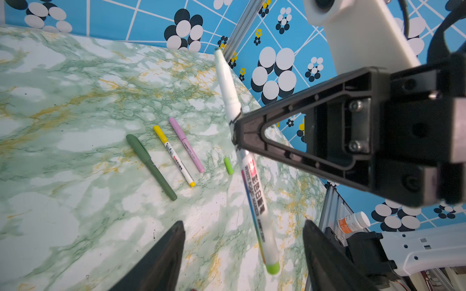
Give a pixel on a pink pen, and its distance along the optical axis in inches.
column 186, row 144, 14.0 in
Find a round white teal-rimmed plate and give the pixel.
Not in the image.
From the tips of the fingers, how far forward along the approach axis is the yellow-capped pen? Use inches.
8.4 in.
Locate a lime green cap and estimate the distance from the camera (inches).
column 228, row 165, 15.6 in
